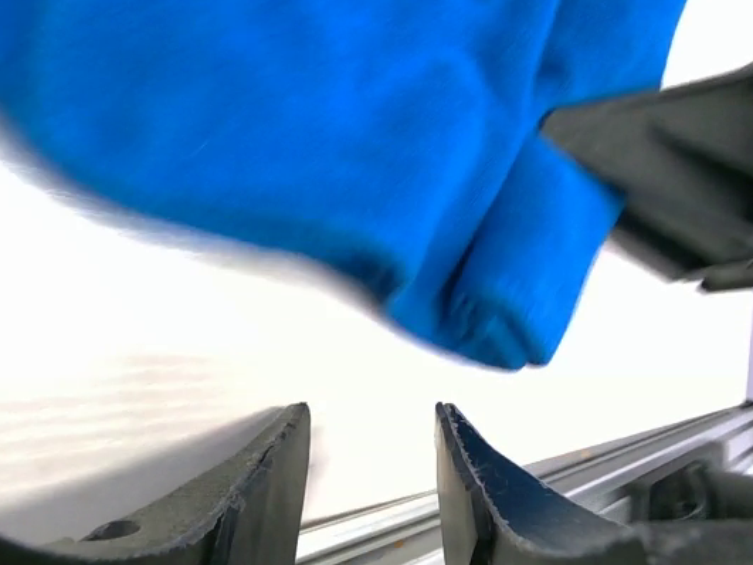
**Question:** tool tip to the blue cloth at 342,122, distance please
In cm, please.
**Answer:** 7.6 cm

